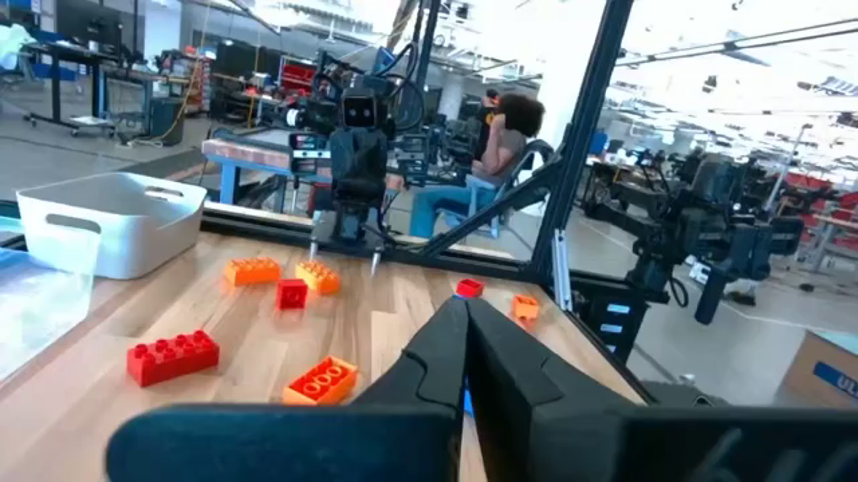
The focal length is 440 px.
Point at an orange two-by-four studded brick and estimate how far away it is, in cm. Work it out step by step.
Location: (319, 279)
Edge pixels: (300, 264), (337, 290)
Span in pixels = sqrt((337 - 300)^2 + (290 - 264)^2) = 45 px
Physical span: about 6.6 cm
Distance = focal length * physical span / span in pixels = 440 * 6.6 / 45 = 64.5 cm
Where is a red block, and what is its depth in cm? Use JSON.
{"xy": [162, 360], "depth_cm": 36.1}
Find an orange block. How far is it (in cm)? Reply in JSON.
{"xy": [255, 269], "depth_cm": 57.5}
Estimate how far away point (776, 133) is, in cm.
425.6
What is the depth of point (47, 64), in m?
4.248
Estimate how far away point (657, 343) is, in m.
2.863
